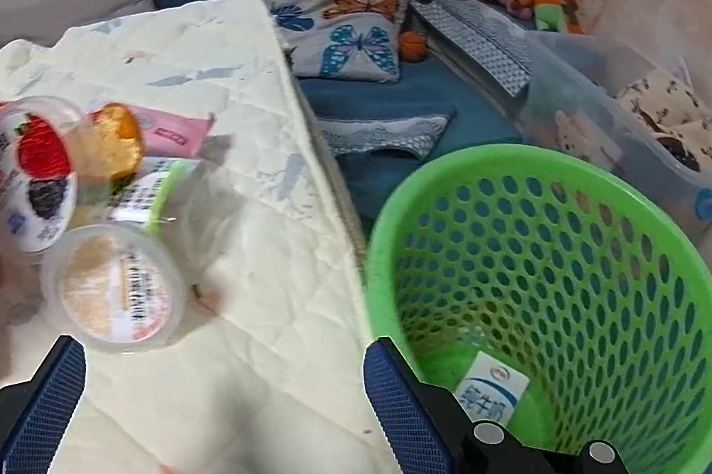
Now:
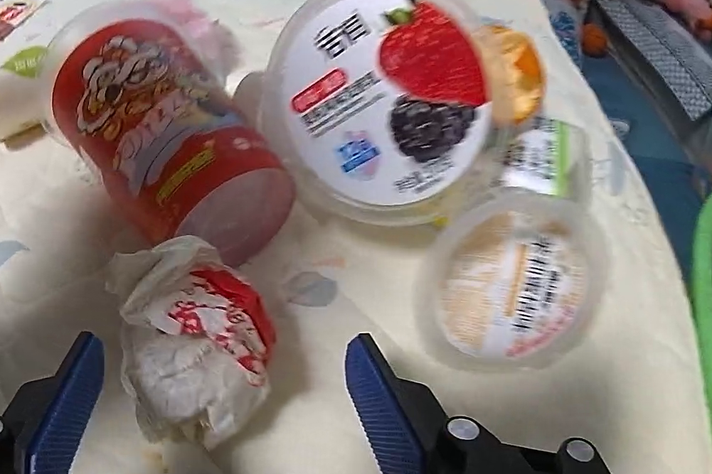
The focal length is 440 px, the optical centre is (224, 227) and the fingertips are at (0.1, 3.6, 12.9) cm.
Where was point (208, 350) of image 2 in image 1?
out of view
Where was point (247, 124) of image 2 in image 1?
out of view
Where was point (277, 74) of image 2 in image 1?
out of view
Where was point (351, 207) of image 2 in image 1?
[21, 256]
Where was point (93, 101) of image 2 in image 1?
out of view
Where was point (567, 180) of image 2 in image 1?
[162, 207]
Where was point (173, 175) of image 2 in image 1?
out of view
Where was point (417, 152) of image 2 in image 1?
[44, 213]
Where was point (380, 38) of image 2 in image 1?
[16, 145]
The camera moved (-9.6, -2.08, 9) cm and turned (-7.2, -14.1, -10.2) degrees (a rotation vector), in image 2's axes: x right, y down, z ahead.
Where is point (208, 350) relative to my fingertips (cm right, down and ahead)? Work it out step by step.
Match in image 1: out of view, so can't triangulate
Estimated depth ≈ 11.4 cm
Right of the camera = (x − centre x) × depth / focal length = (208 − 224) × 11.4 / 440 = -0.4 cm
Down from the camera = (y − centre y) × depth / focal length = (350 − 227) × 11.4 / 440 = 3.2 cm
Offset = (right, down, depth) − fingertips = (-0.4, 3.2, 11.4) − (0.1, 3.6, 12.9) = (-0.5, -0.4, -1.5) cm
Is that point where the fingertips would close? yes
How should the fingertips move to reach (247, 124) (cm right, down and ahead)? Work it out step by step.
Match in image 1: out of view, so can't triangulate
Estimated depth ≈ 15.8 cm
Right of the camera = (x − centre x) × depth / focal length = (247 − 224) × 15.8 / 440 = 0.8 cm
Down from the camera = (y − centre y) × depth / focal length = (124 − 227) × 15.8 / 440 = -3.7 cm
Offset = (right, down, depth) − fingertips = (0.8, -3.7, 15.8) − (0.1, 3.6, 12.9) = (0.7, -7.3, 2.9) cm
Is that point where the fingertips would close? no
